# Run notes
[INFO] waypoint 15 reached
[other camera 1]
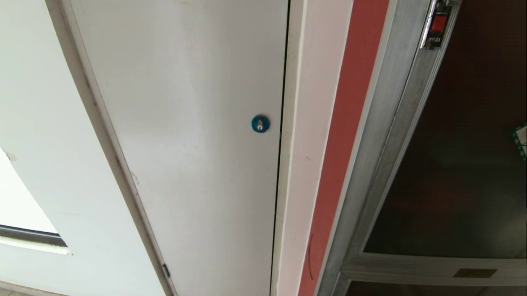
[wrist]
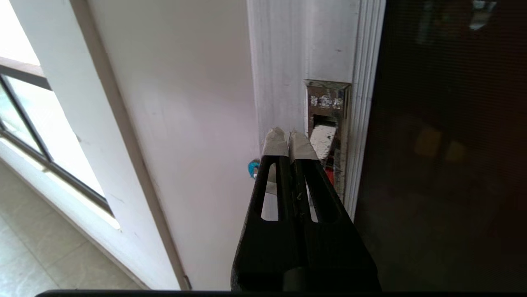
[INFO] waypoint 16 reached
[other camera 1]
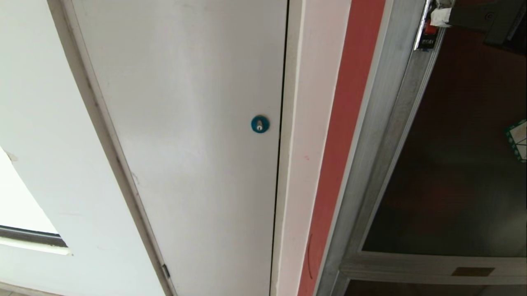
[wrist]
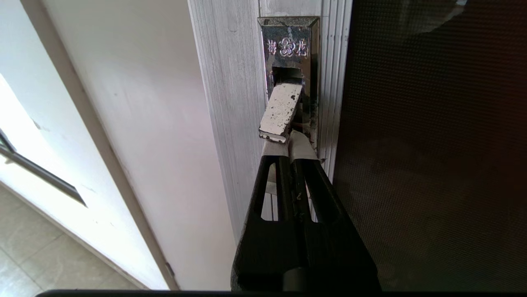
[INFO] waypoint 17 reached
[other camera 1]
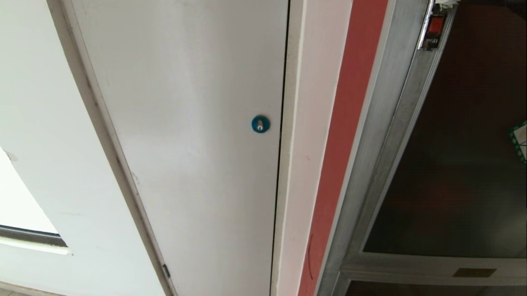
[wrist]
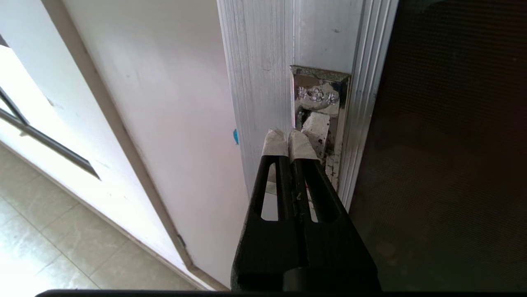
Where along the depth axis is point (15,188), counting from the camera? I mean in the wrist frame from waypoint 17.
about 2.17 m
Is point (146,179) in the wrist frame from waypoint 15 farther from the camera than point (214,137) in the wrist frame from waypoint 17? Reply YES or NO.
YES
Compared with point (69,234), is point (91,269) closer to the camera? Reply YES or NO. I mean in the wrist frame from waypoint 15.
YES
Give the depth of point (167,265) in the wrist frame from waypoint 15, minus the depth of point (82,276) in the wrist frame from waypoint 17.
-0.48 m
